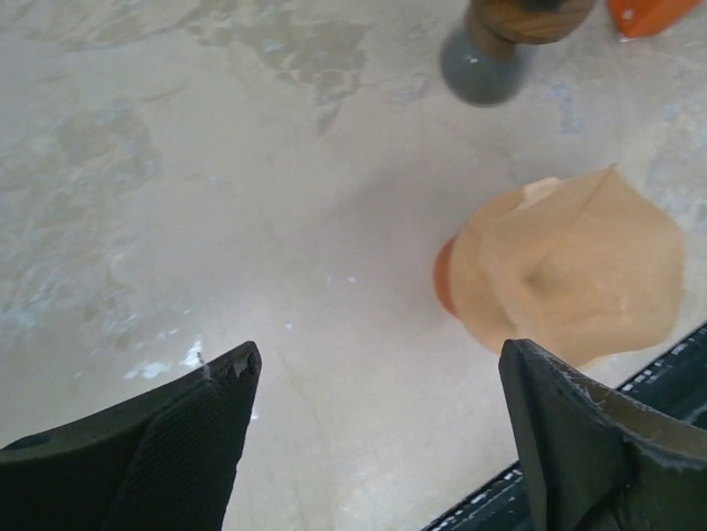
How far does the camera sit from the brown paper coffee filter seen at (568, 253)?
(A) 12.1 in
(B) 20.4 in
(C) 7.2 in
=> A
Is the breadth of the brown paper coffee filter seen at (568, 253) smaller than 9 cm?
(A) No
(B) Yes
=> A
